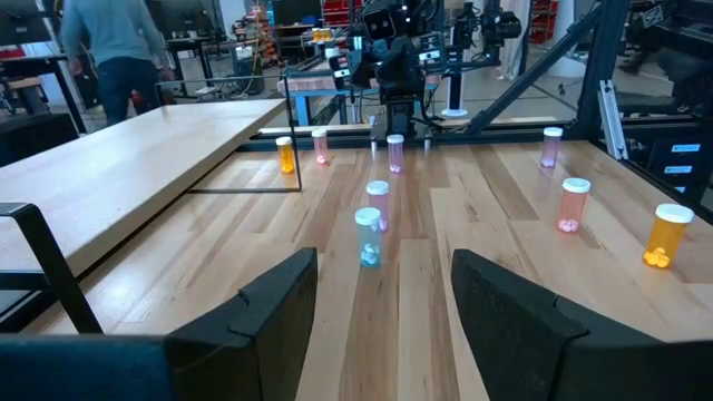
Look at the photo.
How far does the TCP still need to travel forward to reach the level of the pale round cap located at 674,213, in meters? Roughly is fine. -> Roughly 0.22 meters ahead of the tips.
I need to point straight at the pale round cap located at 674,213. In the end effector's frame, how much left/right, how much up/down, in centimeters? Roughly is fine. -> The gripper should go 29 centimeters to the right and 7 centimeters down.
